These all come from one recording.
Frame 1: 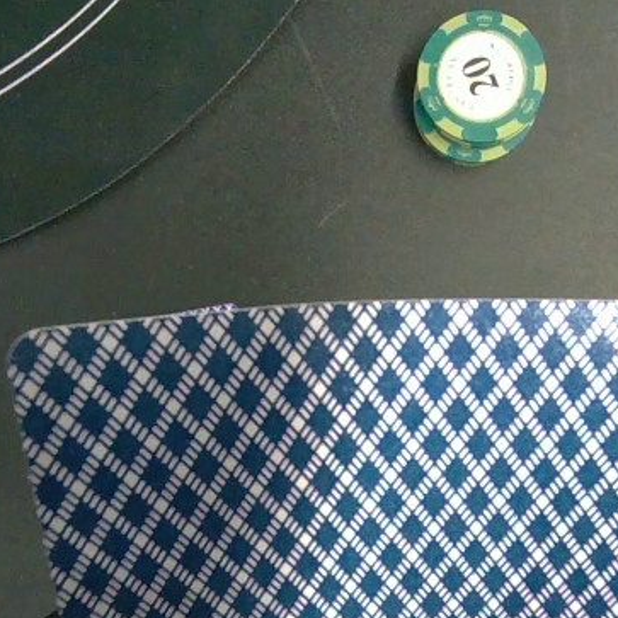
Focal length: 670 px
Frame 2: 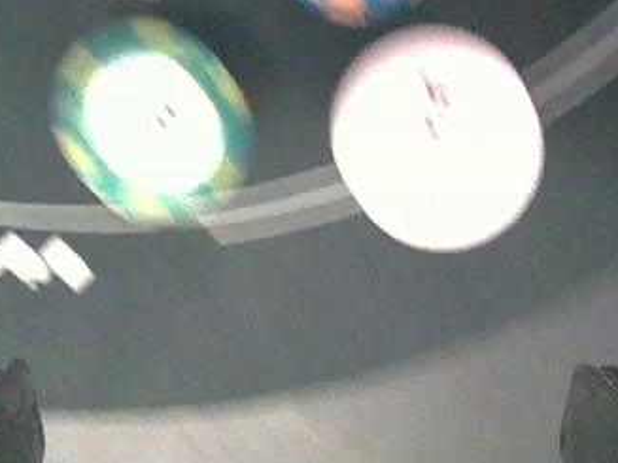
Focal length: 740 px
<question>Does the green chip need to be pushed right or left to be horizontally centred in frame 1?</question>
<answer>Left</answer>
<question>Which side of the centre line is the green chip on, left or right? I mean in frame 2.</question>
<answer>Left</answer>
